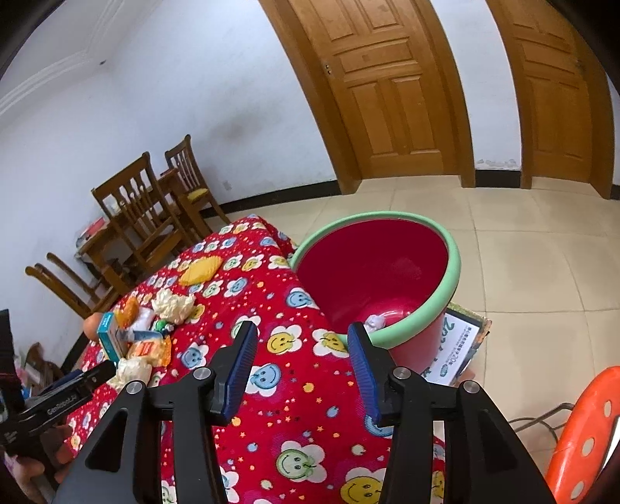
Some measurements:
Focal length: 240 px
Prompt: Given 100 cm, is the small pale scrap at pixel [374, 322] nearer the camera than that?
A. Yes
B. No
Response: A. Yes

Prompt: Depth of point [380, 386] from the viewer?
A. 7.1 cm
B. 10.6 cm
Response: A. 7.1 cm

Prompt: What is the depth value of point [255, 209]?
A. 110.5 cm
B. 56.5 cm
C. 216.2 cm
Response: C. 216.2 cm

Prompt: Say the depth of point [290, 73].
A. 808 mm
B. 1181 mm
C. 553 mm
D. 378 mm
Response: B. 1181 mm

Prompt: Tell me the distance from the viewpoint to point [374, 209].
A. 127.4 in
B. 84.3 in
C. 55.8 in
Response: C. 55.8 in

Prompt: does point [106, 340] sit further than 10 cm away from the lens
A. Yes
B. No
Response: A. Yes

